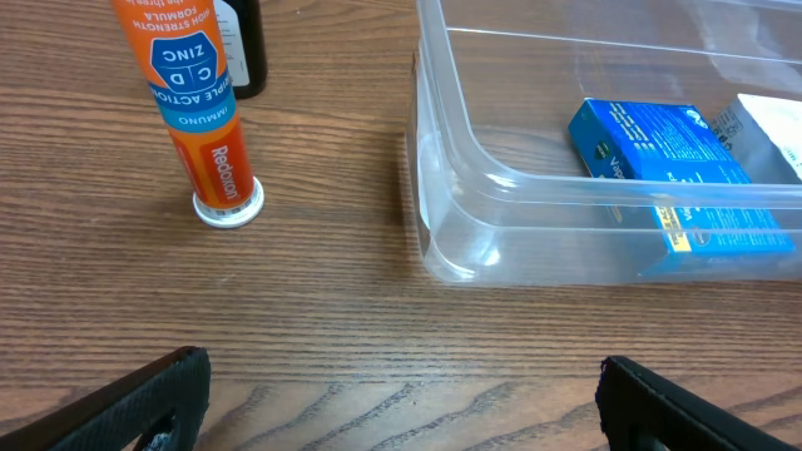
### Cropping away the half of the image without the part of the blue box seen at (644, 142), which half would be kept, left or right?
Right

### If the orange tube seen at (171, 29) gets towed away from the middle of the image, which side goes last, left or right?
Right

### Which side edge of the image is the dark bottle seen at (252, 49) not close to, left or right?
Right

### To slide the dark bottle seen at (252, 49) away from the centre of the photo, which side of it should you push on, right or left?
Right

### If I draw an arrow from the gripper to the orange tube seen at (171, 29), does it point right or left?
Left

